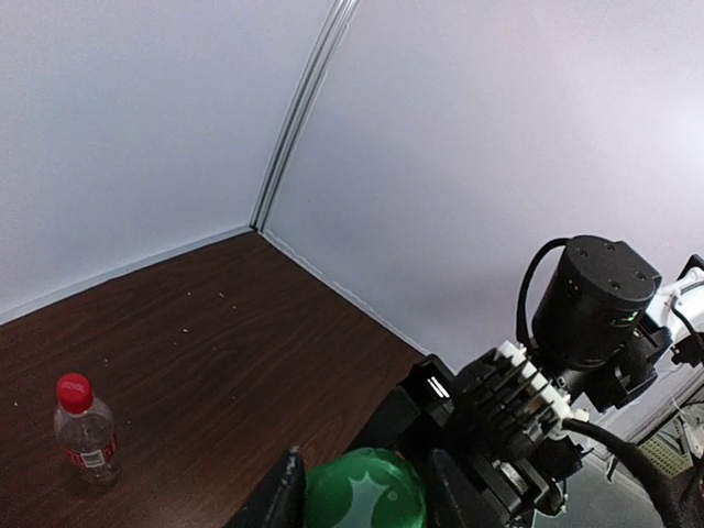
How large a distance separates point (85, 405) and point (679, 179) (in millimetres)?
847

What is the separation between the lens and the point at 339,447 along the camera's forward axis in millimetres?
476

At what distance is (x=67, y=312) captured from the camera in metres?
0.43

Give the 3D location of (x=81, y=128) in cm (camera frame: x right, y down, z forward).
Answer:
(-37.1, -19.5, 36.7)

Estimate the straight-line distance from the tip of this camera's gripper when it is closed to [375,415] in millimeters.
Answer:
83

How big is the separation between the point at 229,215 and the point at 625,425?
3.245 feet

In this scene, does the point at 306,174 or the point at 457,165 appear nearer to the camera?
the point at 457,165

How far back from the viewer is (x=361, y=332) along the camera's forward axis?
0.70 m

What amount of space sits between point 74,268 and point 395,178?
1.984 feet

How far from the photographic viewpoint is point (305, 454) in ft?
1.46

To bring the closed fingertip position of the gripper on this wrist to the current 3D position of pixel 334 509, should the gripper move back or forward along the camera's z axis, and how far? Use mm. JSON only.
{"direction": "back", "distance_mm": 21}

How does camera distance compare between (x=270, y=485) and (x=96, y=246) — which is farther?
(x=96, y=246)

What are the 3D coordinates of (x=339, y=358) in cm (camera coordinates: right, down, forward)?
(-3.8, 14.1, 62.1)

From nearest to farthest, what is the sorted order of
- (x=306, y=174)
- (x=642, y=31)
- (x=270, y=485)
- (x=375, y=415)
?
(x=270, y=485)
(x=375, y=415)
(x=642, y=31)
(x=306, y=174)

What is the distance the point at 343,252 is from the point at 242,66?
0.44 m

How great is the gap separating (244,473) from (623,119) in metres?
0.78

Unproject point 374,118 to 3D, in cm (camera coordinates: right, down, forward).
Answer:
(2.5, -31.2, 69.2)

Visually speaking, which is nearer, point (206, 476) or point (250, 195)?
point (206, 476)

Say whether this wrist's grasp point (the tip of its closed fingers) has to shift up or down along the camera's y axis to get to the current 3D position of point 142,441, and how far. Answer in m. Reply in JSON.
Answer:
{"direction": "down", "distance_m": 0.143}

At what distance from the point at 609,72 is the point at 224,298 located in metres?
0.78

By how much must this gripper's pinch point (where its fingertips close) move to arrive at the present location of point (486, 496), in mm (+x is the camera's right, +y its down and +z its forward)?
(55, 46, 47)

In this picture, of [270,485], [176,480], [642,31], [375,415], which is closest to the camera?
[270,485]

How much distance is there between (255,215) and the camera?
2.851 feet

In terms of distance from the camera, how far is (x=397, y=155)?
0.69 meters

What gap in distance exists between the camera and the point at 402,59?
630 millimetres

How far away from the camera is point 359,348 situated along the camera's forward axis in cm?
66.5

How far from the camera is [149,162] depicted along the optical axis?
507 mm
